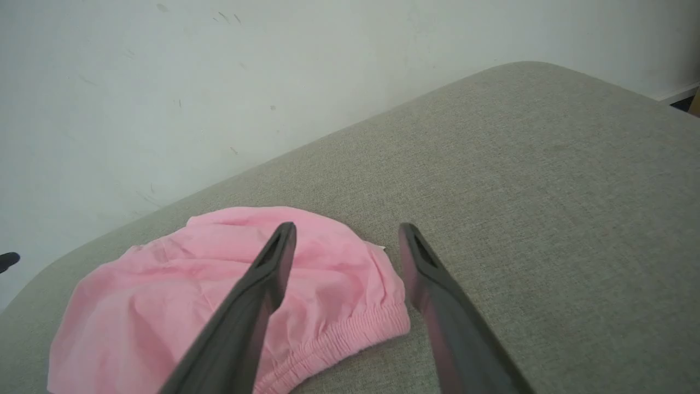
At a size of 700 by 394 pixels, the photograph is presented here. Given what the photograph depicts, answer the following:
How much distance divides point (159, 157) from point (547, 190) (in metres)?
0.675

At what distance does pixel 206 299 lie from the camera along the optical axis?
7.58 inches

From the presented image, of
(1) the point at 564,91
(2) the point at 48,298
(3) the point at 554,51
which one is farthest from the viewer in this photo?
(3) the point at 554,51

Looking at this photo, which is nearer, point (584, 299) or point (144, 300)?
point (584, 299)

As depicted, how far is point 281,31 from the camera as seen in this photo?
0.451 metres

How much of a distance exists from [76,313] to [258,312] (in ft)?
0.975

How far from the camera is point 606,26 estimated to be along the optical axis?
50.2 centimetres

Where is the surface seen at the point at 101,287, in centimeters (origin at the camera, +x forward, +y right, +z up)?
(25.4, -24.0, -8.9)

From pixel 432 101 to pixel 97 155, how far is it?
0.675 m

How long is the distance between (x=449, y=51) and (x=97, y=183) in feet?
2.649

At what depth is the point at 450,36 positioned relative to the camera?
0.486 metres

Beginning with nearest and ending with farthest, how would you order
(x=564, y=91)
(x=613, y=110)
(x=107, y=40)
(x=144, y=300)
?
(x=144, y=300)
(x=613, y=110)
(x=564, y=91)
(x=107, y=40)

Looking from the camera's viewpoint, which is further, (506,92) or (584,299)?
(506,92)

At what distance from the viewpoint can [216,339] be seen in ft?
0.202

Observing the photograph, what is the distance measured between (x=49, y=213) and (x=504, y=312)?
37.70 inches

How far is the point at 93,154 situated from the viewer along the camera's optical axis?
0.550 metres

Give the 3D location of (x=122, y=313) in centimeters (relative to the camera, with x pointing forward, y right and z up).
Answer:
(19.2, -16.6, -8.7)

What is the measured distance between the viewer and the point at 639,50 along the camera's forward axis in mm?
546

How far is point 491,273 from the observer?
0.180m

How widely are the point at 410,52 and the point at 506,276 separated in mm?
453

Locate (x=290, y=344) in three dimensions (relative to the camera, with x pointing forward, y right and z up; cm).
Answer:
(16.1, -3.5, -8.9)

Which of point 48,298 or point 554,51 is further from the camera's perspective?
point 554,51

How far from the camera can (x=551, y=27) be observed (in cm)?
49.3
